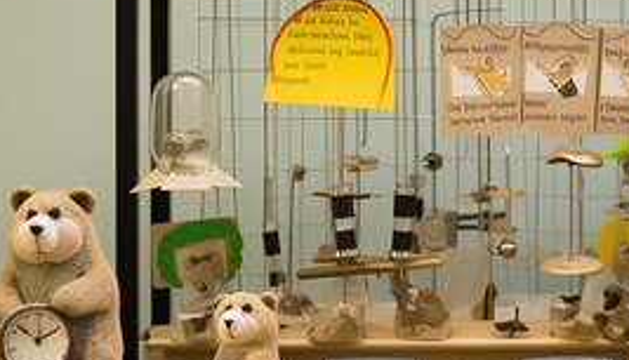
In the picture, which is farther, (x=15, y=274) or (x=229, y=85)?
(x=229, y=85)

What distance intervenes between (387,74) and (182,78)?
22 centimetres

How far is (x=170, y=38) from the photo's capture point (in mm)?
2131

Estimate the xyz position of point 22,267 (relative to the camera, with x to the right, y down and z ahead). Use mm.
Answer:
(-266, 80, 1613)

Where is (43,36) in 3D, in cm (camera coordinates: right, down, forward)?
(-33, -18, 218)

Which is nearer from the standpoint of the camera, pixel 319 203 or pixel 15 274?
pixel 15 274

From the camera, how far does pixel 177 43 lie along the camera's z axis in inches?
85.4

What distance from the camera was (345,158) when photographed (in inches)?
76.4

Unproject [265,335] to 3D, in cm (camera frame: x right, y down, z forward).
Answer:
(-5, 15, 165)

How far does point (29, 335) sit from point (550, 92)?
1.97ft

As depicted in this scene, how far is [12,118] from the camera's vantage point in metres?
2.20

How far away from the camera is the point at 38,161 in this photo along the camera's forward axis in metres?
2.20

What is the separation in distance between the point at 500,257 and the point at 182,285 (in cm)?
37

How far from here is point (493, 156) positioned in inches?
83.9

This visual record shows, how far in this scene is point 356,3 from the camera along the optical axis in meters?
1.78

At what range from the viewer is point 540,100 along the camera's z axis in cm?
181

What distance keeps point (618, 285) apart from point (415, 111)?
334mm

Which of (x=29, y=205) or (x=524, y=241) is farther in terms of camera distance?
(x=524, y=241)

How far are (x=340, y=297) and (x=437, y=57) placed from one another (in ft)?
1.13

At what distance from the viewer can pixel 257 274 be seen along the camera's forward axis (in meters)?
2.11

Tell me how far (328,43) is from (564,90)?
0.25 meters
